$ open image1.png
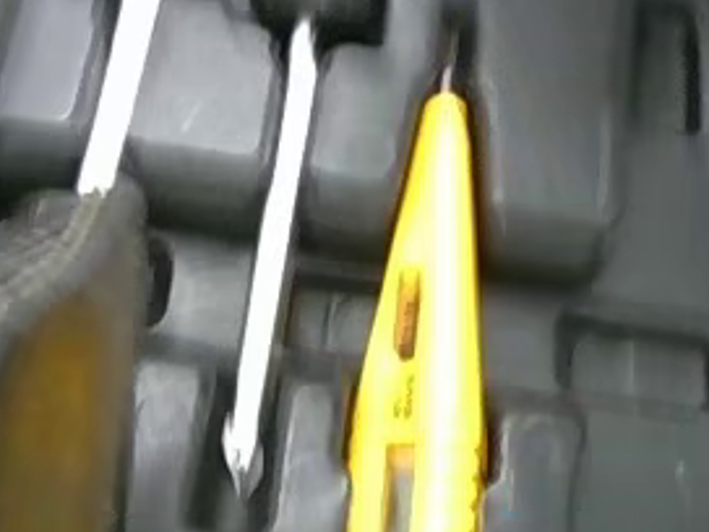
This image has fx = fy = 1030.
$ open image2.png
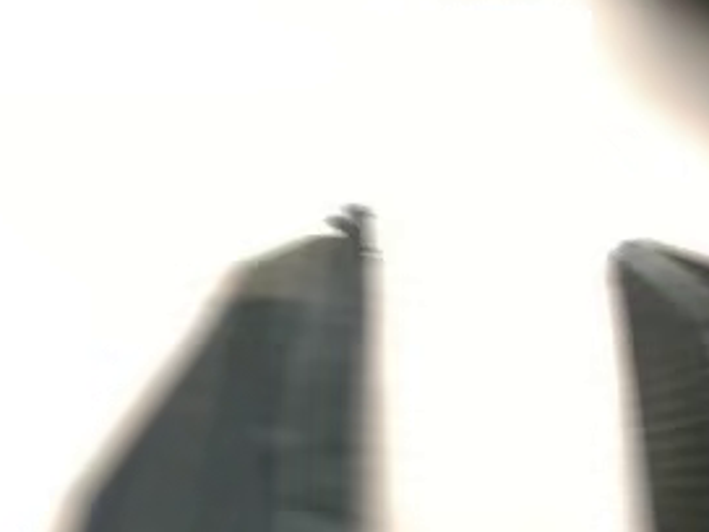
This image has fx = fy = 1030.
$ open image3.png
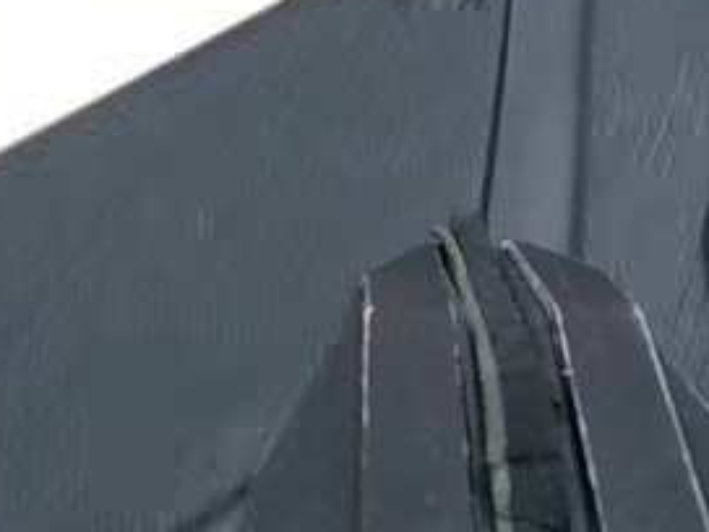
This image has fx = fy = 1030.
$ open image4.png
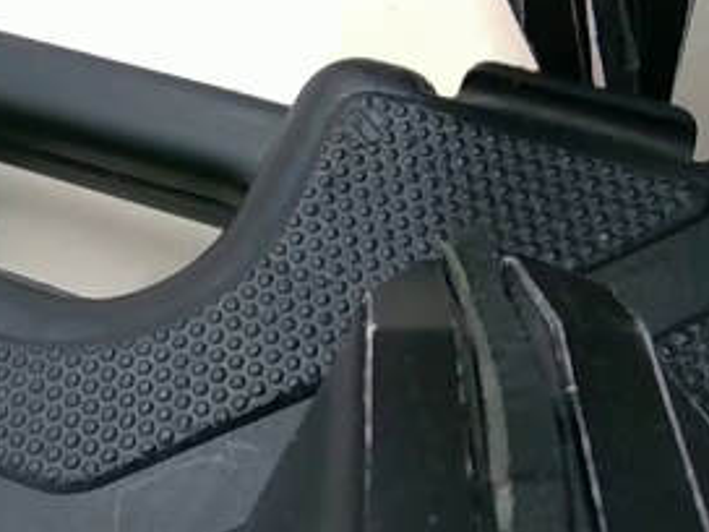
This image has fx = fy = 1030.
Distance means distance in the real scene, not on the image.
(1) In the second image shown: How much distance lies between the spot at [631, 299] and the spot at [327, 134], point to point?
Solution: About 5.8 cm.
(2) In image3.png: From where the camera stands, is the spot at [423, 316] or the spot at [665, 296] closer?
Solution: The spot at [423, 316], by the look of it.
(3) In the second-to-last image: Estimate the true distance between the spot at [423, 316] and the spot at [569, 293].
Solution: Somewhere around 1.1 cm.
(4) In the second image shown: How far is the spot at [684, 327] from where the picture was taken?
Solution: The camera is 7.4 cm from the spot at [684, 327].
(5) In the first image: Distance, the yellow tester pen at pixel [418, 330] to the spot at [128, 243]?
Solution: My estimate is 6.1 cm.
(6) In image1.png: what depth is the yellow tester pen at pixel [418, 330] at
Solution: Approximately 14.6 cm.
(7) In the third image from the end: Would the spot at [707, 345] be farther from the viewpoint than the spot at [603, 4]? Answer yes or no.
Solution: no
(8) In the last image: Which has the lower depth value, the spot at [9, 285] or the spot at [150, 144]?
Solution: The spot at [9, 285], I think.
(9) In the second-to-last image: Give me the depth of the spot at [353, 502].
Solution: Roughly 5.9 cm.
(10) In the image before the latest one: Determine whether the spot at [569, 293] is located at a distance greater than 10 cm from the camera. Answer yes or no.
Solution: no
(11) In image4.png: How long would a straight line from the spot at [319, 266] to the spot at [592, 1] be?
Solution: Just about 5.2 cm.
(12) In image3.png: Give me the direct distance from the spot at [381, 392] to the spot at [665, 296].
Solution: ~4.9 cm
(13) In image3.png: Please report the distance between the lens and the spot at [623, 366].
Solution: 6.8 cm or so.
